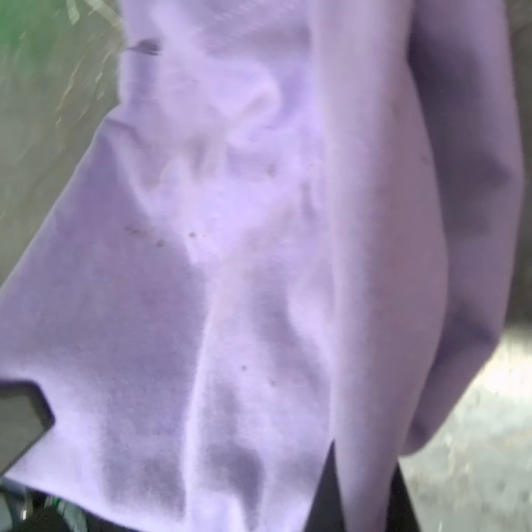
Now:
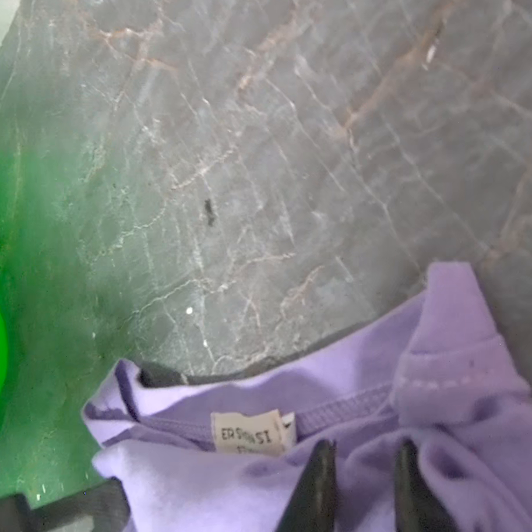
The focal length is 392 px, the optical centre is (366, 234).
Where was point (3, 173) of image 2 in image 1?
out of view
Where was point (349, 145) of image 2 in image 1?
out of view
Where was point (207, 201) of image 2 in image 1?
out of view
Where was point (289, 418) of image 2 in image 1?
out of view
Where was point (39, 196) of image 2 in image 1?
out of view
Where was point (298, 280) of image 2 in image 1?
out of view
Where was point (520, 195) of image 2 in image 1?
out of view
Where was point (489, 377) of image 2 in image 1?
out of view
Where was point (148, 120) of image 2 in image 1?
out of view
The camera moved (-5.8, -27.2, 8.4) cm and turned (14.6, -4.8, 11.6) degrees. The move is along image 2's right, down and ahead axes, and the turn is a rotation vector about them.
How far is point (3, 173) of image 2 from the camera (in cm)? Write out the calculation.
In image 1: out of view, so can't triangulate
Depth ≈ 26.4 cm
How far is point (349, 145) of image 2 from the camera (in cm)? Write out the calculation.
In image 1: out of view, so can't triangulate
Depth ≈ 10.7 cm
